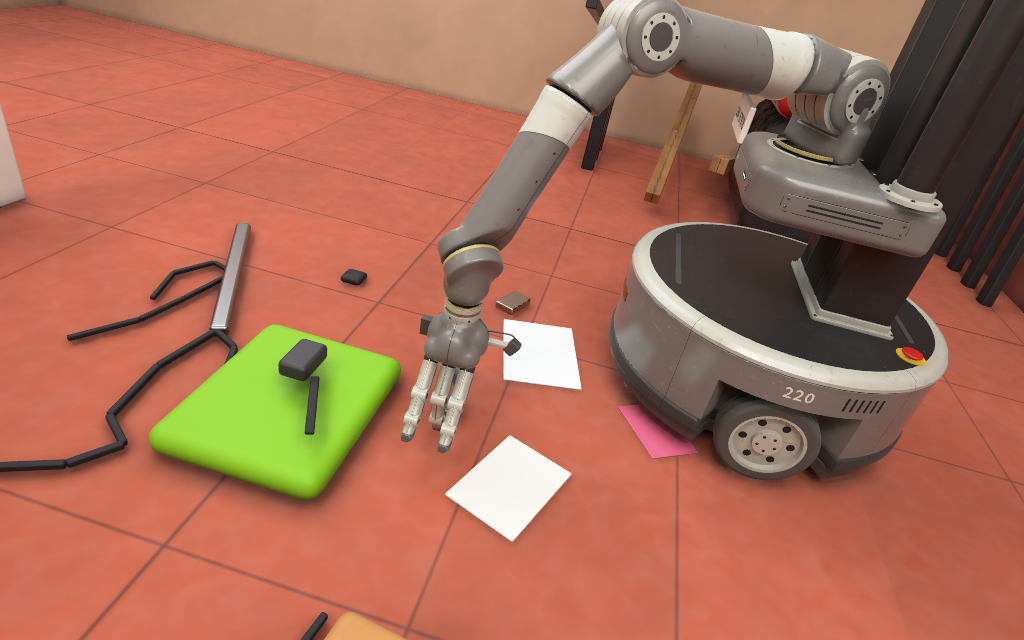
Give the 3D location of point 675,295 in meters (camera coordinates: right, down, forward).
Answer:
(0.289, -0.043, 1.070)

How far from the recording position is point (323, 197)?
5.830 feet

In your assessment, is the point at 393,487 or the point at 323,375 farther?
the point at 323,375

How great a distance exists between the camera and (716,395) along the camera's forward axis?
3.471 feet

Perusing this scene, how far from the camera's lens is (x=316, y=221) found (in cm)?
164.2

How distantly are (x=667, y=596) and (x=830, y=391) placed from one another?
15.99 inches

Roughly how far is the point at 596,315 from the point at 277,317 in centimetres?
72.8

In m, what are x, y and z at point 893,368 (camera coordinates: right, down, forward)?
(0.621, 0.079, 0.986)

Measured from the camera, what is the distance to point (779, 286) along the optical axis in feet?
3.86

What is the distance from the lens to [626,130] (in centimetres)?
286.9

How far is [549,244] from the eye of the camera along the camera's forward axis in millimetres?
1774

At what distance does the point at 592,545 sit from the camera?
913 mm

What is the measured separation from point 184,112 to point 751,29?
202.7 cm

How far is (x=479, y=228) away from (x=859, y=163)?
0.70 meters

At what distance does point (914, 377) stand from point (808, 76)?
1.668ft

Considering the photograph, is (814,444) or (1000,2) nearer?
(1000,2)

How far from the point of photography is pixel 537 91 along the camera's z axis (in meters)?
2.88

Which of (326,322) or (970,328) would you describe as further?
(970,328)

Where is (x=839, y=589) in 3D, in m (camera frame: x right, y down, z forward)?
(0.499, 0.411, 0.924)

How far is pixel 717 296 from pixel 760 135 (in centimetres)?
30.7

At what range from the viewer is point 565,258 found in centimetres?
171.5

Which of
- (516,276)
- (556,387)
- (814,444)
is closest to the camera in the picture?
(814,444)

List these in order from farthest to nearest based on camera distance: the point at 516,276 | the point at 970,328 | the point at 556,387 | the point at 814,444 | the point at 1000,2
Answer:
the point at 970,328 → the point at 516,276 → the point at 556,387 → the point at 814,444 → the point at 1000,2
